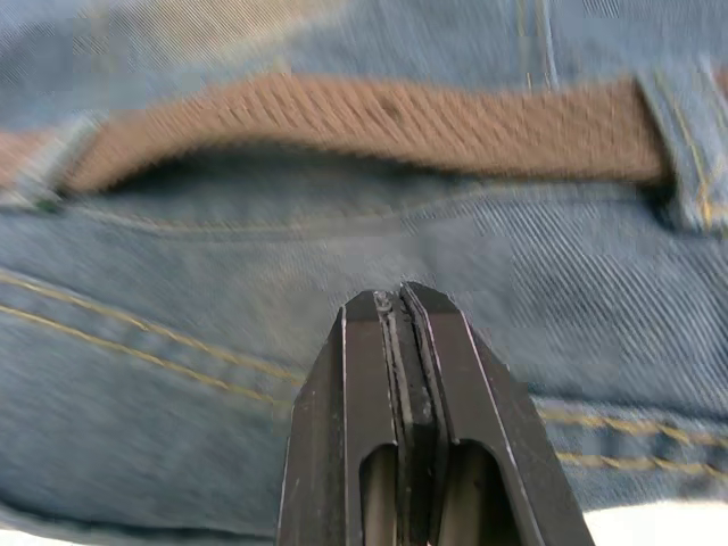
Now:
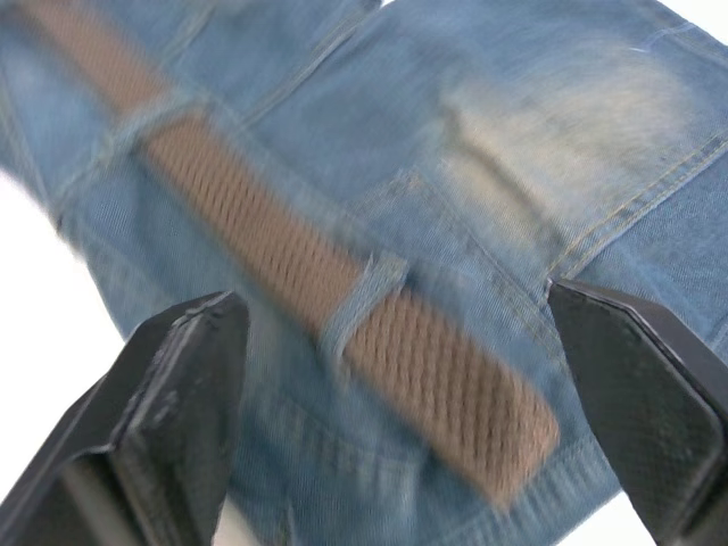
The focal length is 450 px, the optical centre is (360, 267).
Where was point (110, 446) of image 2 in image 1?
on the gripper
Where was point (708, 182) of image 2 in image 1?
out of view
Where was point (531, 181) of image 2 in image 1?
out of view
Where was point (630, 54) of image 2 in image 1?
out of view
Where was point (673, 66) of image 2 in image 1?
out of view
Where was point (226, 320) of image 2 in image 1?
on the gripper
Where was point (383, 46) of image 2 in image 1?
out of view
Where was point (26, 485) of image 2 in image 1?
on the gripper
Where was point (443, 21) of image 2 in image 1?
out of view
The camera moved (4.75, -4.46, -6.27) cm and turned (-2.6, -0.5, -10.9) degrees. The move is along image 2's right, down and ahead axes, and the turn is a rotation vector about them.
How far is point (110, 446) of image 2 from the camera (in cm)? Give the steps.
Match in image 1: it moves with the camera, so can't triangulate
Depth by eye ≈ 5.5 cm
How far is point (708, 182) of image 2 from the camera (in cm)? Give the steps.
Match in image 1: out of view, so can't triangulate
Depth by eye ≈ 18.6 cm
